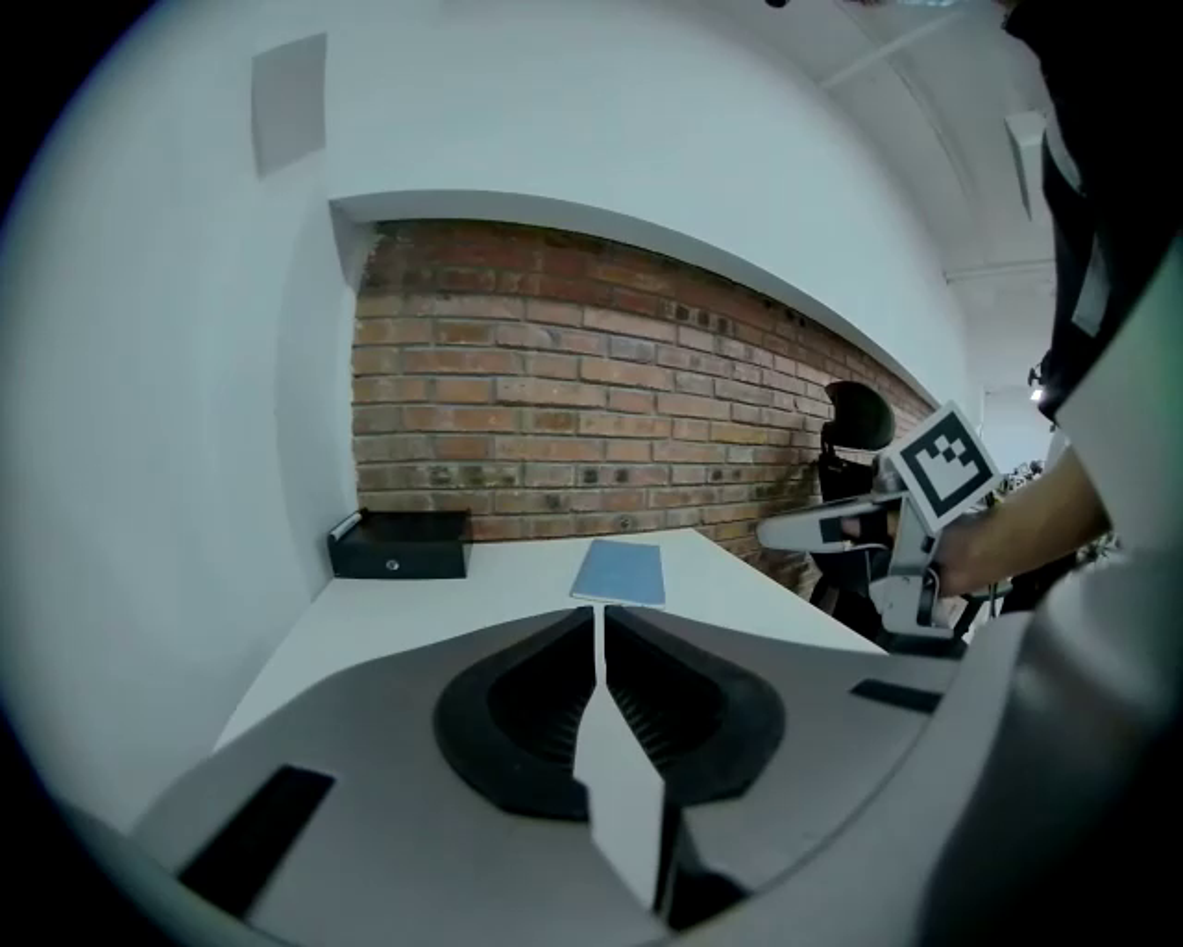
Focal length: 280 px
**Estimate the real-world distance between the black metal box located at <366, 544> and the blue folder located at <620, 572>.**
448 millimeters

